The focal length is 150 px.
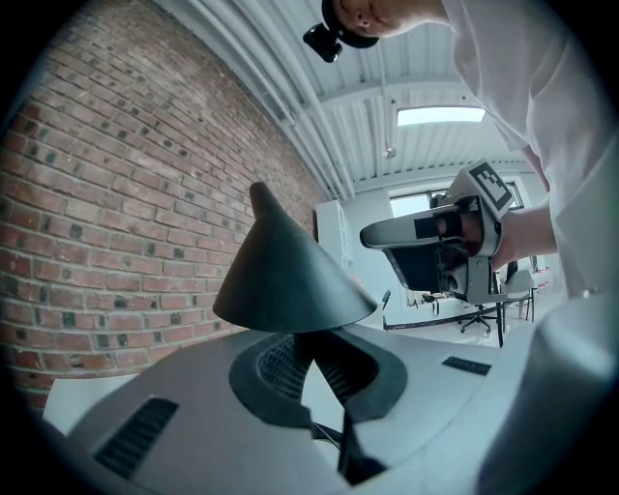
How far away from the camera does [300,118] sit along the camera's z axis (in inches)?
45.56

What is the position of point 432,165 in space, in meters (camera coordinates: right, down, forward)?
(2.341, -1.605, 2.157)

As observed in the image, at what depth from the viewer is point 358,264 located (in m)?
2.534

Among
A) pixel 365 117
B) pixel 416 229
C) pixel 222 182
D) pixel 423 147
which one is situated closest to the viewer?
pixel 416 229

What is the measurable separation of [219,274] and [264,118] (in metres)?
1.310

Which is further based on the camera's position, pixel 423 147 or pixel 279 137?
pixel 423 147

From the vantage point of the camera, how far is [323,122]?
47.15 inches

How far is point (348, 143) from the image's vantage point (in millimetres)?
1862

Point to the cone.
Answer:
(291, 272)

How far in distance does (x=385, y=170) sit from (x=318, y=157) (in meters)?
1.503

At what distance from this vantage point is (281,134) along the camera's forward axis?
4.127 ft

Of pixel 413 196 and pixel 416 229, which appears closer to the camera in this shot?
pixel 416 229

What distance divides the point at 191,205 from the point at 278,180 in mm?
766

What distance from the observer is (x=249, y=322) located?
0.271 feet

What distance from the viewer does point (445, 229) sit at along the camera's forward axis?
11.4cm

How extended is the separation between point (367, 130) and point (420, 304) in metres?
2.854

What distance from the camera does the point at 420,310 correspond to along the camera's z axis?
6.672 ft

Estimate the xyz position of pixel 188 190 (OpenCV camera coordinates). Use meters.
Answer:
(-0.501, -0.229, 0.461)
